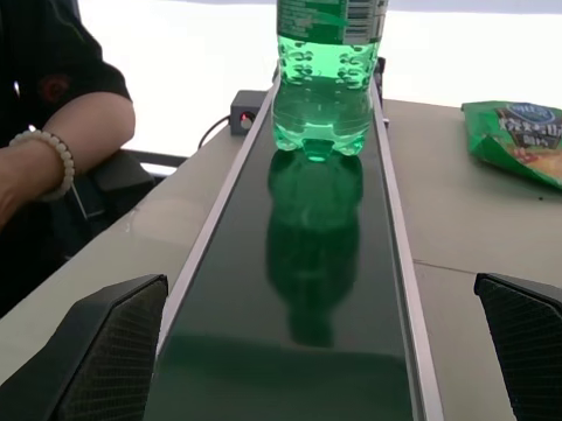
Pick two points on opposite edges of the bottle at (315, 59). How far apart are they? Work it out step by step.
Real size ≈ 5.7 cm
Opposite edges: (280, 58), (375, 62)
Apparent size = √((375 − 280)² + (62 − 58)²) = 95 px
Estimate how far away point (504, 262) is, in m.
0.316
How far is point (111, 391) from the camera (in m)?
0.071
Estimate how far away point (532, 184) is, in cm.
41.2
